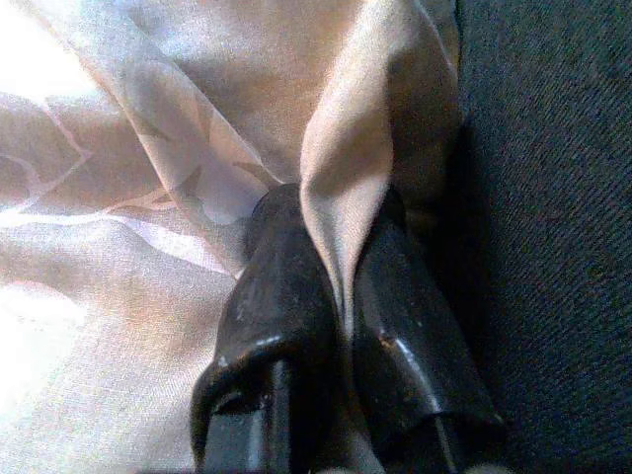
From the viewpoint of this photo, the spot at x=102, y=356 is 8.3cm away.
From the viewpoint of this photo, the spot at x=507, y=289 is 9.9cm away.
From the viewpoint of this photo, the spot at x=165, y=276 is 8.8cm away.
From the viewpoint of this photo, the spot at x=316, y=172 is 6.8cm away.
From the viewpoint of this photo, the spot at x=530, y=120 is 10.1cm away.
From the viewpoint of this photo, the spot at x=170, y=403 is 7.6cm away.
